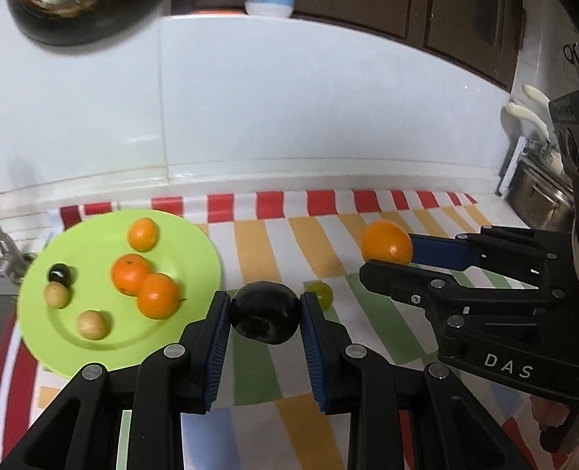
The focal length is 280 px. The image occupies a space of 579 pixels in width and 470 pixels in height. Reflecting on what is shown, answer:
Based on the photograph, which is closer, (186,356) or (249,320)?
(186,356)

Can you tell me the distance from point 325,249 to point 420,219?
187 millimetres

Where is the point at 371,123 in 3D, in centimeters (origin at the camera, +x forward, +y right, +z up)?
(36.4, 11.9, 15.7)

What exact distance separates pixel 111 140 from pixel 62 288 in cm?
18.2

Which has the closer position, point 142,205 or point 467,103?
point 142,205

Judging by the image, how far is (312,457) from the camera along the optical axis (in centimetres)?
14.7

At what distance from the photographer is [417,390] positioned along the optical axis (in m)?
0.067

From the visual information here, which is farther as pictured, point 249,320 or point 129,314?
point 129,314

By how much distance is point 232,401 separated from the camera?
0.574ft

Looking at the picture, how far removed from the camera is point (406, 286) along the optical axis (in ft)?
0.420

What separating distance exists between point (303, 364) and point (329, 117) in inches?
11.49

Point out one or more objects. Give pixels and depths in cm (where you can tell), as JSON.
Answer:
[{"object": "striped cloth", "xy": [368, 215]}, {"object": "wall", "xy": [143, 176], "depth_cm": 31.0}, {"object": "dark plum", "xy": [266, 312], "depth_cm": 10.8}, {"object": "green plate", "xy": [195, 265], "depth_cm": 25.8}, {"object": "green fruit", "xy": [320, 293]}, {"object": "orange", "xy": [387, 241], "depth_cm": 15.0}]

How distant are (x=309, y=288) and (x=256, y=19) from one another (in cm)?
28.6

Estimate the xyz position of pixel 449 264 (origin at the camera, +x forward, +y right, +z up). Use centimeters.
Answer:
(15.0, 9.9, -1.8)

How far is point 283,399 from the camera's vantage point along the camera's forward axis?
182 millimetres

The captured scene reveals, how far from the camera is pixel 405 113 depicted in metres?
0.367

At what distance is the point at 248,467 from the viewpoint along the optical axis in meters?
0.136

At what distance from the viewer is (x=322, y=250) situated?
0.319 metres
